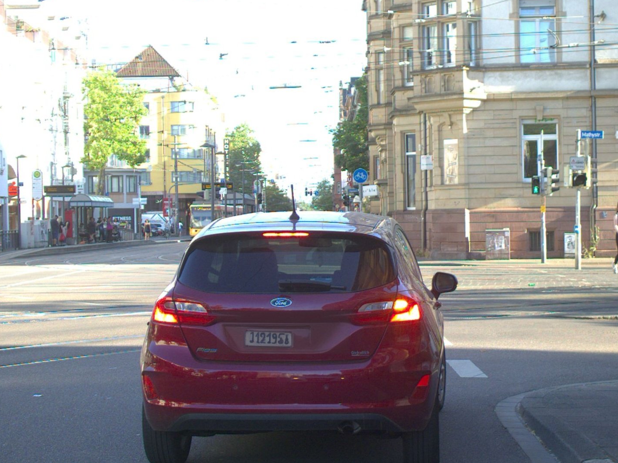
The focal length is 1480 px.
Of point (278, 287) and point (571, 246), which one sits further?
point (571, 246)

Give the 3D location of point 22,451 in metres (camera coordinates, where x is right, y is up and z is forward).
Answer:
(-1.79, -1.37, 9.30)

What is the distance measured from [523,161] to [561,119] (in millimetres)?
1885

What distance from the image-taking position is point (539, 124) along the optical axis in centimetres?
5494

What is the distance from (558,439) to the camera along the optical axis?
944 cm

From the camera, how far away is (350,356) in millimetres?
7708

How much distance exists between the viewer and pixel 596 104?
1923 inches

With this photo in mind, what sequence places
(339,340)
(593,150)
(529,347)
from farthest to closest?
(593,150) > (529,347) > (339,340)

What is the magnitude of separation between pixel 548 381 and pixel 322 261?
19.2 feet

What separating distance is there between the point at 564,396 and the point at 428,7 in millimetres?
39712

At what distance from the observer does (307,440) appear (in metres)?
7.68

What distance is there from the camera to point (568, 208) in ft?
161

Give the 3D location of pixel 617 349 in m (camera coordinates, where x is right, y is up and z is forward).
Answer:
(3.40, -1.29, 16.31)

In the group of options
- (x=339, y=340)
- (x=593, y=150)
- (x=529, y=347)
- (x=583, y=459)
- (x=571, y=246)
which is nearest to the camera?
(x=339, y=340)

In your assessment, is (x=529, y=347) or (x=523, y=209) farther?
(x=523, y=209)

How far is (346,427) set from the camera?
25.0 feet

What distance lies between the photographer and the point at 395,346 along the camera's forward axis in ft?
25.4

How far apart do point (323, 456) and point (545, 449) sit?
56.3 inches

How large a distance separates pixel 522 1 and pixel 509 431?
4044cm

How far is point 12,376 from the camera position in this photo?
44.9 feet

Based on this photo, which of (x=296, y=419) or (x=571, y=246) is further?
(x=571, y=246)

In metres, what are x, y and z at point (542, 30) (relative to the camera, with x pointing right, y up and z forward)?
(7.83, 6.72, 49.63)

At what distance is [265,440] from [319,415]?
32cm
